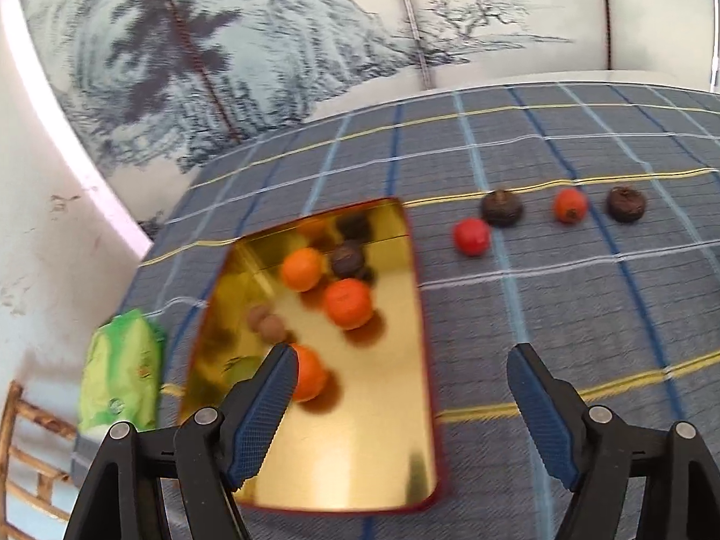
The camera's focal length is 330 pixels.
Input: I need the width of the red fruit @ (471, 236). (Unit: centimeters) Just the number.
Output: 3.2
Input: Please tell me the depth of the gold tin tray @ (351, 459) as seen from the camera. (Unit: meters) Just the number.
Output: 0.187
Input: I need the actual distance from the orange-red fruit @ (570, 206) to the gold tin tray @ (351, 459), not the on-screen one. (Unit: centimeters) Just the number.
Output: 26.5
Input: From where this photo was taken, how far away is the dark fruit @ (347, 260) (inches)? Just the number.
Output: 11.0
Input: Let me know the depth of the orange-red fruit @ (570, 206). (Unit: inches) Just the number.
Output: 10.3
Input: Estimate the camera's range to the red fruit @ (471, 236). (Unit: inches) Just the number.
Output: 10.5
